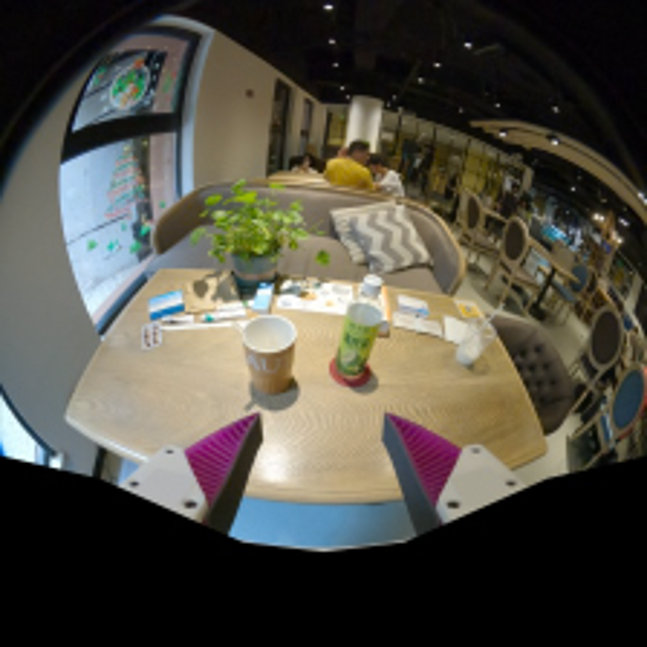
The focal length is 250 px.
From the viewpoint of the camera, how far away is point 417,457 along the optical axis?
0.311ft

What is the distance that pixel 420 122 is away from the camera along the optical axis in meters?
4.204

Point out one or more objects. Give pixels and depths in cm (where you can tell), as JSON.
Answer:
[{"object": "round wooden table", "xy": [319, 428], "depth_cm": 41.7}, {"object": "grey chair", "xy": [449, 264], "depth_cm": 126.4}, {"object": "potted green plant", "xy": [255, 226], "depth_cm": 57.7}, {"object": "brown paper cup", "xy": [270, 353], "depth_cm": 37.2}, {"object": "clear bottle", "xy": [359, 339]}, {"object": "large poster", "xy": [111, 180]}]

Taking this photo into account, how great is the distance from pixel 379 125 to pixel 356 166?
334.5 centimetres

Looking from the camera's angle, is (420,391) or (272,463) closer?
(272,463)

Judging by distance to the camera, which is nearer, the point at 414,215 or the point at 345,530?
the point at 345,530

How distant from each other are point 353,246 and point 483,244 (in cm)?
215.4

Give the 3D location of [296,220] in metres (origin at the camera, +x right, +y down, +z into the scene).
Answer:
(-0.077, -0.269, 0.633)

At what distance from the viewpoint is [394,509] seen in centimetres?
80.8

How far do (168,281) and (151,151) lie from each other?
4.158ft

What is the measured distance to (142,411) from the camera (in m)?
0.369

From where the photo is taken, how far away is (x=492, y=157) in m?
4.166

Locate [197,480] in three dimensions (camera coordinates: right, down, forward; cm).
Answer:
(-4.9, 6.1, 7.3)

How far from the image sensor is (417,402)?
1.572ft

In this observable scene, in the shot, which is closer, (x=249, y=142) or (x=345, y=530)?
(x=345, y=530)

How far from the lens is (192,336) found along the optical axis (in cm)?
53.8

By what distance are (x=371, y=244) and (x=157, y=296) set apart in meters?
1.086

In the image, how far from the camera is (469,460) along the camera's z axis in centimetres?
8.2
